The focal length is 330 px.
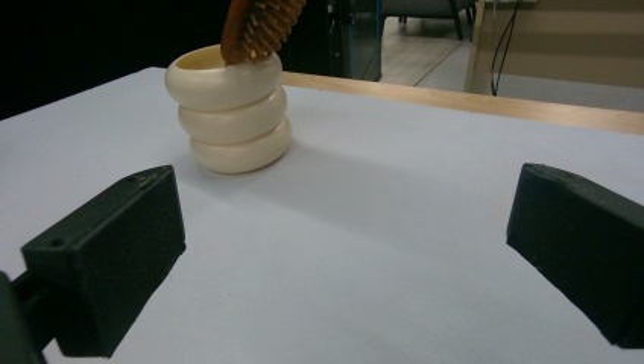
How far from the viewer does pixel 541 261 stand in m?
0.08

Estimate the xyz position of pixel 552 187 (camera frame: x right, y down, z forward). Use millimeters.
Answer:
(55, 1, 77)

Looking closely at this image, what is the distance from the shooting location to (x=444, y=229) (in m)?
0.23

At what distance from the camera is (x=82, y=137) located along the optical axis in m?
0.43

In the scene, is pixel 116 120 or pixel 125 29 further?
pixel 125 29

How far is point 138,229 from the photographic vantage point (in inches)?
2.83

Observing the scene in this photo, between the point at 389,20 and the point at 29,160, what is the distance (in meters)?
4.17

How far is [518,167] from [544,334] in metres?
0.16

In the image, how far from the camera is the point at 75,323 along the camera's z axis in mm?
59

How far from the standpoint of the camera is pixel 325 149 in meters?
0.34

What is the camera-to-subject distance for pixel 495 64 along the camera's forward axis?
1.34 meters

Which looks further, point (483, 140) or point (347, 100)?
point (347, 100)

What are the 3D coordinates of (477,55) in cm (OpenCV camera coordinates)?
(66.1, -53.8, 137.9)

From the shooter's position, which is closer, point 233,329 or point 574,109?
point 233,329

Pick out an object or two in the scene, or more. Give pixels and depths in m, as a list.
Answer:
- cup (230, 108): 0.276 m
- hairbrush (258, 26): 0.247 m

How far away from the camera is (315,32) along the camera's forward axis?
151.4cm

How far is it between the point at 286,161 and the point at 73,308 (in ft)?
0.90

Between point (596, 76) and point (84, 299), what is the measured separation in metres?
1.55
